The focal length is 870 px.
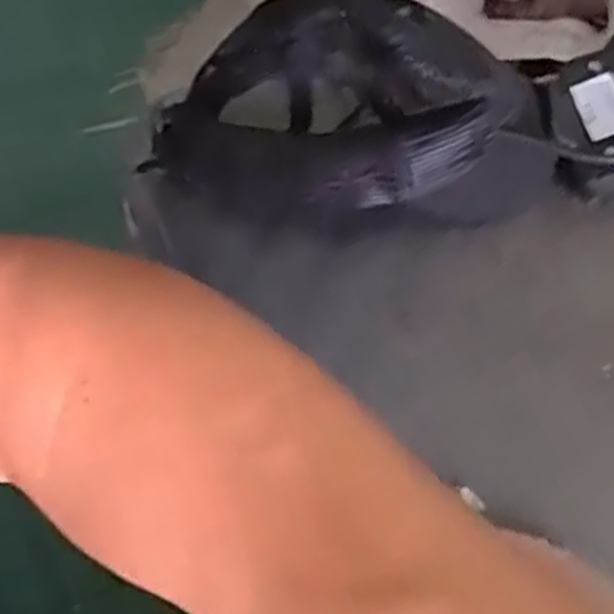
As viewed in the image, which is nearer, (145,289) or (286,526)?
(286,526)

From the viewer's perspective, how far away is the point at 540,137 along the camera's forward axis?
0.482 metres

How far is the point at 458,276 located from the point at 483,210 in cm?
4.9

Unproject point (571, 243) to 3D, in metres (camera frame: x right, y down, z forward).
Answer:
(0.149, -0.036, 0.481)

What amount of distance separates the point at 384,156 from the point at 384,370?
0.114 m

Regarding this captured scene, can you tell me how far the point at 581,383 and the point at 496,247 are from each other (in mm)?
89

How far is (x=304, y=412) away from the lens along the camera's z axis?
8.55 inches

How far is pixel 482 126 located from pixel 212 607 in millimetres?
313

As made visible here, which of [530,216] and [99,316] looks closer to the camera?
[99,316]

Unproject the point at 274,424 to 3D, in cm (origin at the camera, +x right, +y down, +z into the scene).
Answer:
(-0.8, 2.8, 21.6)

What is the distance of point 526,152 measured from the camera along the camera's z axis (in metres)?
0.479

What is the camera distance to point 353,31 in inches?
18.67

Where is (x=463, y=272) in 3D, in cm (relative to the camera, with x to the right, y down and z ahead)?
(8.6, -1.9, 46.9)

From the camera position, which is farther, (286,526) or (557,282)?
(557,282)

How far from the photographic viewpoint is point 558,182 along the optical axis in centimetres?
49.7

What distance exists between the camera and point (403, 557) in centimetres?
19.1

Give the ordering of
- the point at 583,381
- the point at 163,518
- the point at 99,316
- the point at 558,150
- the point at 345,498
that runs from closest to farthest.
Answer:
the point at 345,498 → the point at 163,518 → the point at 99,316 → the point at 583,381 → the point at 558,150

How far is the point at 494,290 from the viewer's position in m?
0.462

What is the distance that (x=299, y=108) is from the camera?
508 millimetres

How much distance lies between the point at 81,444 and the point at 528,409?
0.876 ft

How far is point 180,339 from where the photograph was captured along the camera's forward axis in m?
0.238

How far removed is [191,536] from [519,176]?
332mm

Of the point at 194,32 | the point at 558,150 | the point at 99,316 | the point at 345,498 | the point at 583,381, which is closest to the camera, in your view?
the point at 345,498
